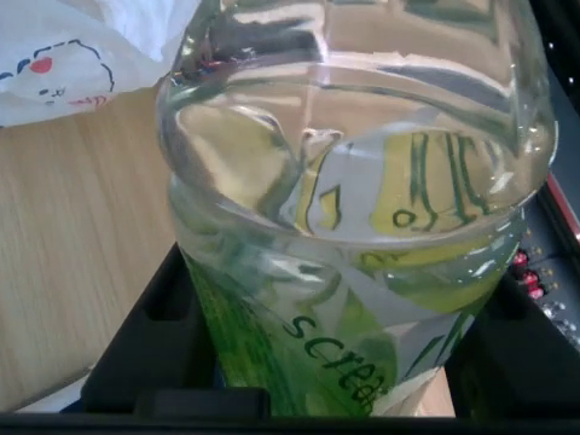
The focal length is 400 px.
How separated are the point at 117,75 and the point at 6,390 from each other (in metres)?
0.163

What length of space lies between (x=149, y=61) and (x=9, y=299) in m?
0.148

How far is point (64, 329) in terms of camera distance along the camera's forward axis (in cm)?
18.1

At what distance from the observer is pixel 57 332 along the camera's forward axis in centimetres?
17.7

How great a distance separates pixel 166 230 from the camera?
288 millimetres

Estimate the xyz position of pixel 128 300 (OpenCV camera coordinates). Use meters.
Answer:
(-0.091, 0.047, 0.225)

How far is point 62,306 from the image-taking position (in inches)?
7.29

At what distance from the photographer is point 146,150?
1.030 ft

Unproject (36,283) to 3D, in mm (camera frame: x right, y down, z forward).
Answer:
(-114, 30, 179)

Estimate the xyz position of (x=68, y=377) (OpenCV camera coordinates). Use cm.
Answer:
(-9.7, 7.0, 17.3)

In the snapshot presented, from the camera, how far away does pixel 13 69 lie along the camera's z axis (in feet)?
0.539

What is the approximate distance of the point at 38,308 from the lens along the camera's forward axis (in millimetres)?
174

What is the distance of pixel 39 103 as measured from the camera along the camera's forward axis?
0.193 meters

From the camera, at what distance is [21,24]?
6.11 inches
